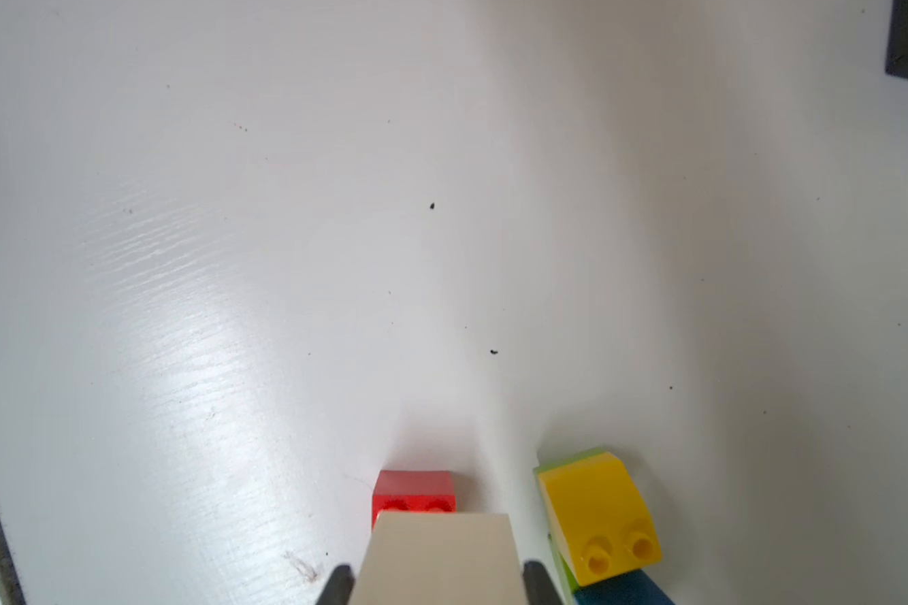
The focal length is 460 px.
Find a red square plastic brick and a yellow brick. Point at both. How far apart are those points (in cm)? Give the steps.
Red square plastic brick: pixel (405, 489), depth ≈ 18.1 cm
Yellow brick: pixel (600, 518), depth ≈ 16.7 cm
Gap in the image plane ≈ 7.2 cm
Depth gap = 18.1 − 16.7 = 1.4 cm
Total distance = √(gap in the image plane² + depth gap²) = √(7.2² + 1.4²) = 7.3 cm
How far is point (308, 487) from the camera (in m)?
0.204
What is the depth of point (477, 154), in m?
0.216
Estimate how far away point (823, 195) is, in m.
0.225
